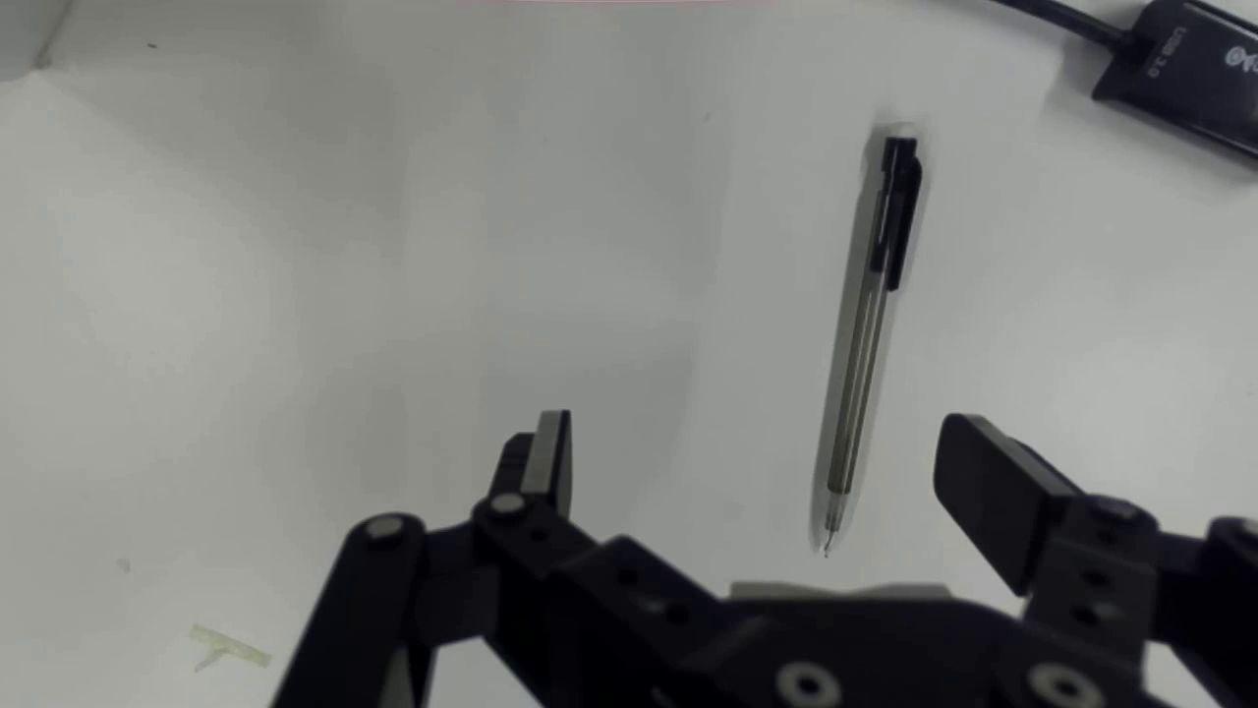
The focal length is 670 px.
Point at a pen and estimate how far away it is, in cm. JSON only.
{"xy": [865, 344], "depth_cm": 21.7}
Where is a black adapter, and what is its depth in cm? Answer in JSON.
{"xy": [1188, 84], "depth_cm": 17.2}
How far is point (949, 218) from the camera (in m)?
0.204
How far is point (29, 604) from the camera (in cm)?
30.2
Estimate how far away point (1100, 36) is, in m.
0.177
